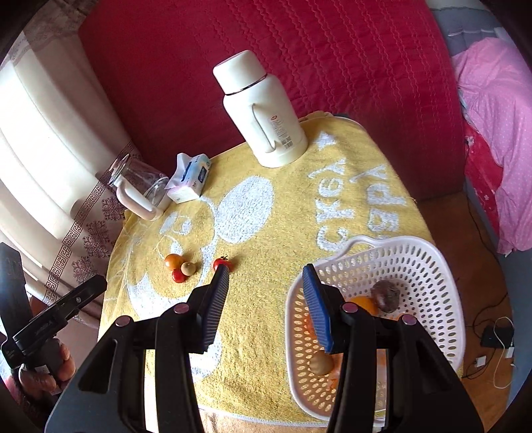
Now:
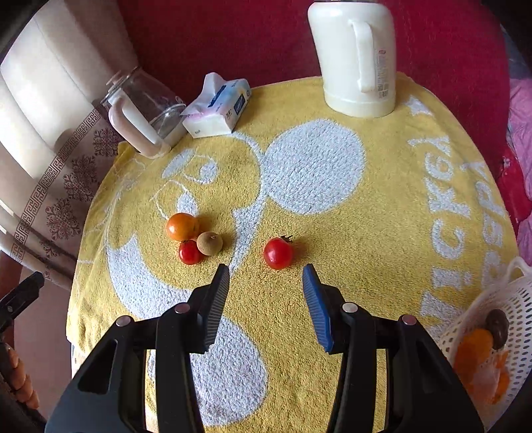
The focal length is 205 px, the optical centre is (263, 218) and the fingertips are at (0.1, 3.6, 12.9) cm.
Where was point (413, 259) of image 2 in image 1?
[301, 256]
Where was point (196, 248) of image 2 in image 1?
[181, 272]
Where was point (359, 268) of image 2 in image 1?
[266, 268]
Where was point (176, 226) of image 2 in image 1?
[169, 262]
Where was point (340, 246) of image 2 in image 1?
[256, 257]
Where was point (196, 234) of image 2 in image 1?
[181, 264]
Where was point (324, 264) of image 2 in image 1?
[246, 269]
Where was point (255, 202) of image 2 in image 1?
[212, 241]
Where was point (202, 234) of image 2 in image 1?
[184, 263]
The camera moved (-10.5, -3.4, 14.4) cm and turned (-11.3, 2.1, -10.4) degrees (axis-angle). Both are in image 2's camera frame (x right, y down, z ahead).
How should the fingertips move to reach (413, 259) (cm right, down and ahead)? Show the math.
Match in image 1: (301, 256)
Lens distortion: too large to triangulate
Depth ≈ 15.6 cm
Right of the camera ≈ 14.4 cm
Down from the camera ≈ 3.9 cm
Offset = (right, down, depth) − fingertips = (14.4, 3.9, 15.6) − (0.1, 3.6, 12.9) = (14.3, 0.3, 2.7) cm
Would closing now pinch that exact spot? no
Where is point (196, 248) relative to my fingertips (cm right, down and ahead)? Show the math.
Match in image 1: (181, 272)
Lens distortion: too large to triangulate
Depth ≈ 22.3 cm
Right of the camera ≈ -7.6 cm
Down from the camera ≈ 3.4 cm
Offset = (right, down, depth) − fingertips = (-7.6, 3.4, 22.3) − (0.1, 3.6, 12.9) = (-7.7, -0.2, 9.4) cm
Would closing now pinch that exact spot? no
